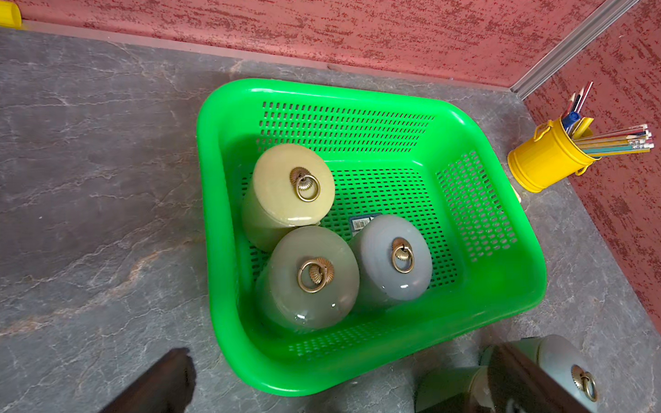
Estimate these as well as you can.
Question: Not the pixel distance, the real one: how far is the spot at (44, 263) from the spot at (246, 59)? Answer in inches. Just the number.
Answer: 12.9

Question: The spot at (648, 75) and the spot at (419, 346): which one is nearer to the camera?
Answer: spot at (419, 346)

Question: please estimate depth for the spot at (92, 302)
Answer in inches. Just the number.
Answer: 10.8

Question: Is the spot at (246, 59) set back farther from the camera than the spot at (44, 263)? True or false?
Answer: True.

Question: how far away is the spot at (517, 387) from the camera in this shot
Answer in inches. Just the number.
Answer: 3.2

Question: Looking at this photo, what's the depth of the spot at (439, 157)? Answer in inches. Just the number.
Answer: 18.7

